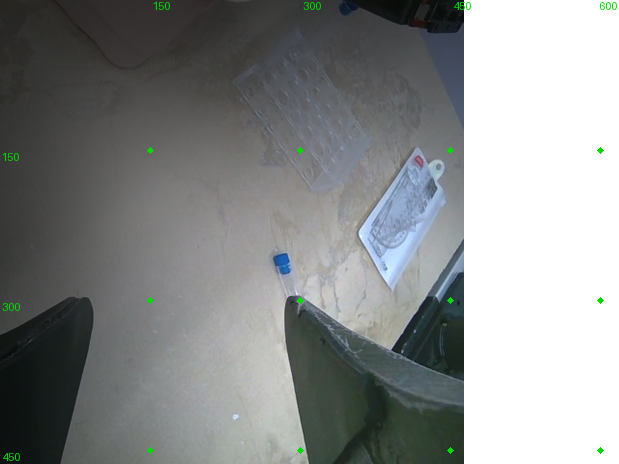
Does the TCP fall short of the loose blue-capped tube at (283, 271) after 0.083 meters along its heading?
yes

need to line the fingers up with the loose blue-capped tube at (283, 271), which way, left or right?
The lateral correction needed for the loose blue-capped tube at (283, 271) is to the right.

